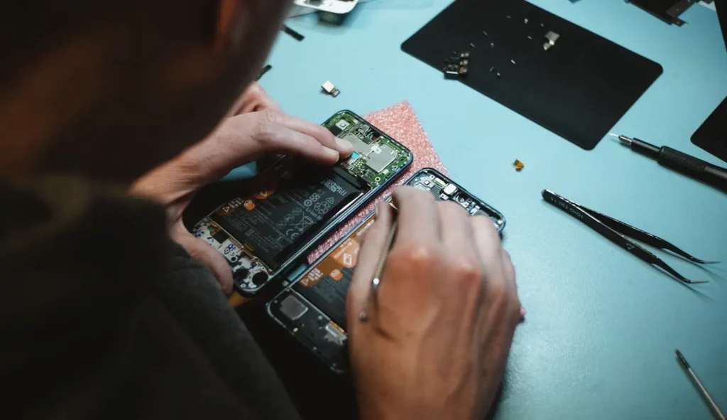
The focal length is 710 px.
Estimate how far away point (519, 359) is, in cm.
45.4
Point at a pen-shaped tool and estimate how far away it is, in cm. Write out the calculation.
Position in the image: (379, 270)
Edge pixels: (363, 321), (395, 207)
Size in pixels = √((395 − 363)² + (321 − 207)²) = 118 px
Physical size ≈ 6.9 cm
Depth = focal length × physical size / size in pixels = 710 × 6.9 / 118 = 41.5 cm
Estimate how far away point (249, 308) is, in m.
0.46
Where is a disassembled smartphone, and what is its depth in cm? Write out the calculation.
Position in the image: (335, 275)
Edge pixels: (290, 332), (455, 183)
Size in pixels = √((455 − 290)² + (332 − 183)²) = 222 px
Physical size ≈ 14.3 cm
Depth = focal length × physical size / size in pixels = 710 × 14.3 / 222 = 45.7 cm
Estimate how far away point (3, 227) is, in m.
0.24
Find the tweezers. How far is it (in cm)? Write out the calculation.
Position in the image: (624, 234)
Edge pixels: (542, 192), (705, 281)
Size in pixels = √((705 − 542)² + (281 − 192)²) = 186 px
Physical size ≈ 13.1 cm
Depth = focal length × physical size / size in pixels = 710 × 13.1 / 186 = 50.0 cm
